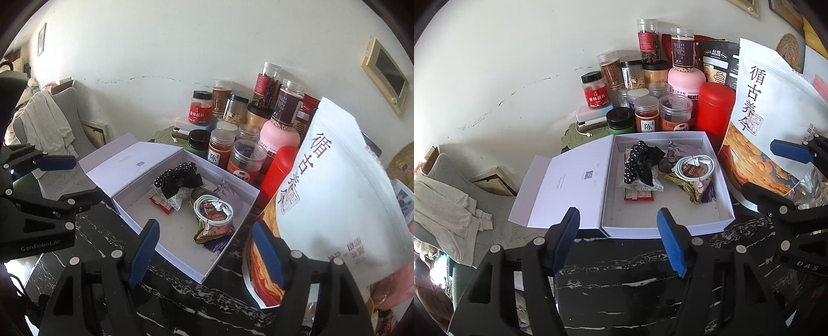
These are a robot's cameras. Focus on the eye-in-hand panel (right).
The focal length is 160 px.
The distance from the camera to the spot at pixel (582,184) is 31.7 centimeters.
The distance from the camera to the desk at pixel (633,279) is 22.3 centimeters.
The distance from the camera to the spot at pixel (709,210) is 27.1 centimeters.
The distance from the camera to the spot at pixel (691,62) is 30.6 centimeters.
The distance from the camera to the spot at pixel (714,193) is 29.1 centimeters.
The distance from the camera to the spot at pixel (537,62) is 36.5 centimeters.
